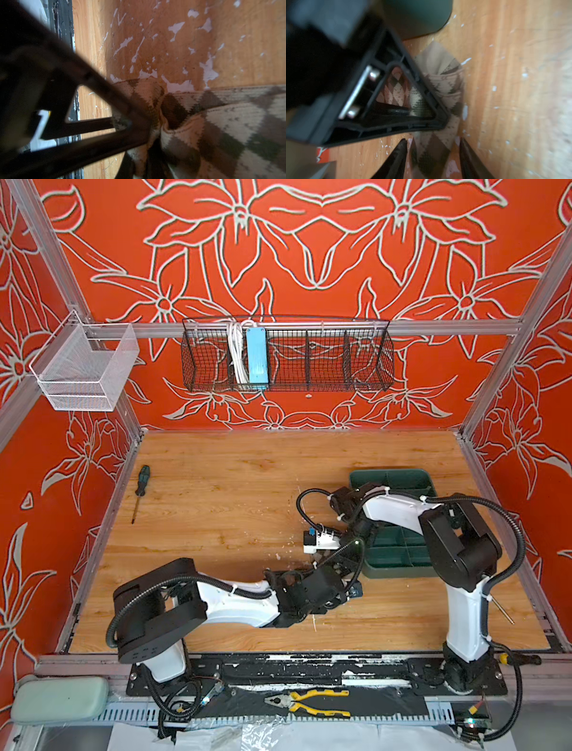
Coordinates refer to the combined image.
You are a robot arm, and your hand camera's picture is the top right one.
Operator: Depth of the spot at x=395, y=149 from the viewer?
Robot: about 76 millimetres
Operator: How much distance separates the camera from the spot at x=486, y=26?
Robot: about 93 millimetres
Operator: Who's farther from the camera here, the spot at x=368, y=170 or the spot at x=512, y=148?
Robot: the spot at x=368, y=170
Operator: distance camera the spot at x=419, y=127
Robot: about 80 millimetres
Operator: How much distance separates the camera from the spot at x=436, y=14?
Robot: about 100 millimetres
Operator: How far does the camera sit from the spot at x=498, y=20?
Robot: about 87 millimetres
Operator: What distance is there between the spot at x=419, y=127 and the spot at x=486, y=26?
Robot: about 103 millimetres
